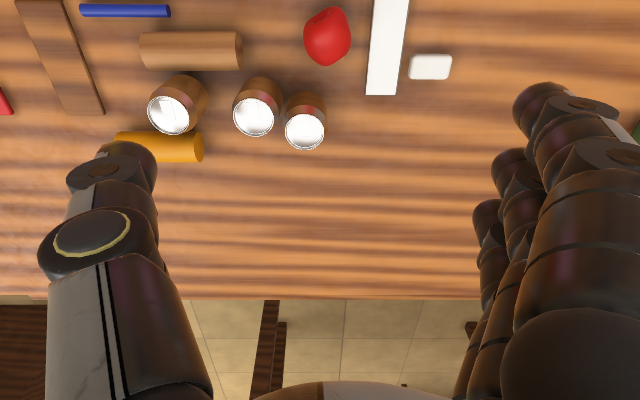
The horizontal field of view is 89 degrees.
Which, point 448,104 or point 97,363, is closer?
point 97,363

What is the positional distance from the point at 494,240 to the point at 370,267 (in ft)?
1.728

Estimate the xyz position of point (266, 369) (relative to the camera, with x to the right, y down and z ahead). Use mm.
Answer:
(-213, 673, 1303)

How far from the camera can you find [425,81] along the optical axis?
1.454 ft

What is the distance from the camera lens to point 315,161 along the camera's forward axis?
515 mm

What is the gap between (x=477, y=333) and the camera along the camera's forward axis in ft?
0.379

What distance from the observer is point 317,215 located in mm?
579

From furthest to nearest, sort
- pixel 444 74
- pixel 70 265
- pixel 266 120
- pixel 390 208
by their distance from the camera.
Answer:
pixel 390 208 → pixel 444 74 → pixel 266 120 → pixel 70 265

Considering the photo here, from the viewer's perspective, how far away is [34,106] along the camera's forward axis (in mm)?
460

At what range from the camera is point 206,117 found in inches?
18.54

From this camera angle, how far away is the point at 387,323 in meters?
2.044

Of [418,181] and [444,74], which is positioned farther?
[418,181]

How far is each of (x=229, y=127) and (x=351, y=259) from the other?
0.339 m

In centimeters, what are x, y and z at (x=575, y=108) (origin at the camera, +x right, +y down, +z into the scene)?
(8.5, -3.1, 11.0)

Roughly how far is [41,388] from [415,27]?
2.230 meters

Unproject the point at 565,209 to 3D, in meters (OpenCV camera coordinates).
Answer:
(0.052, 0.002, 0.069)

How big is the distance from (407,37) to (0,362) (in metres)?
2.324

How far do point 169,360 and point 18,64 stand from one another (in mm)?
550

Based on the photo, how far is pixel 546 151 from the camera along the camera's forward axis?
102 mm

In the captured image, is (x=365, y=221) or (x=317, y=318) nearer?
(x=365, y=221)

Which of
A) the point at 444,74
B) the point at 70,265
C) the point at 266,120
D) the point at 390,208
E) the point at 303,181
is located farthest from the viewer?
the point at 390,208

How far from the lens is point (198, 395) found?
0.221 ft

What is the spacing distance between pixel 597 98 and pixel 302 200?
0.453 m
